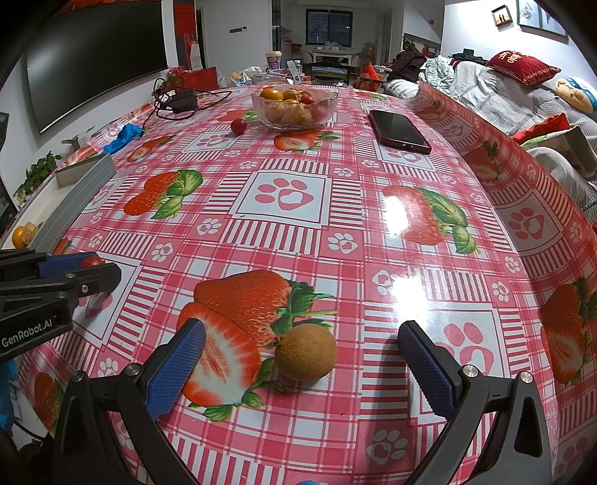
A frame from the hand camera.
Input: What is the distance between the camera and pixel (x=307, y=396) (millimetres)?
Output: Somewhere near 92 millimetres.
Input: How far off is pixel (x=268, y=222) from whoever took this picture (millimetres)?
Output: The depth is 163 millimetres.
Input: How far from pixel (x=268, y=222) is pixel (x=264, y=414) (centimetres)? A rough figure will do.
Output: I'd say 12 centimetres.
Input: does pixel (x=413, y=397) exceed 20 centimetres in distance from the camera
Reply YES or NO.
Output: NO
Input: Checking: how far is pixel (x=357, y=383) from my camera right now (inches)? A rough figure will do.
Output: The camera is 4 inches from pixel (x=357, y=383).
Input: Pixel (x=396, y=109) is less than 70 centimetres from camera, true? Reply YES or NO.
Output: YES
